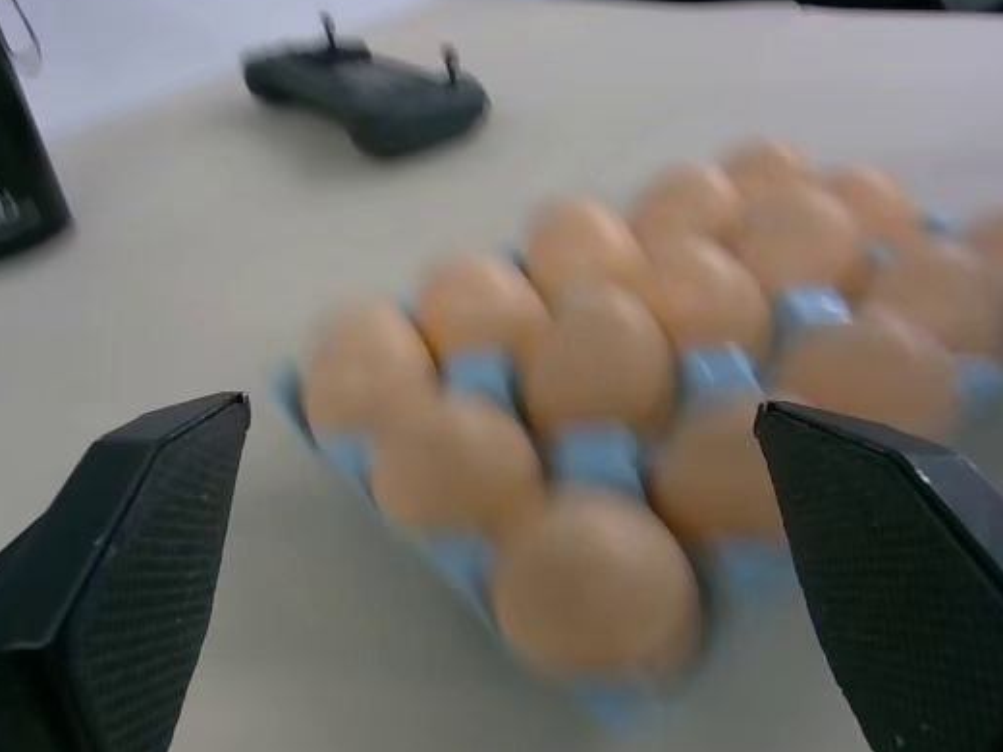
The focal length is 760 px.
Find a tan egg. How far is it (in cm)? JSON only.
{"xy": [595, 592], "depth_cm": 14.3}
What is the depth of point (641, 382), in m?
0.187
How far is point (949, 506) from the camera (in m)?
0.067
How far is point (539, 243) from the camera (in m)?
0.252
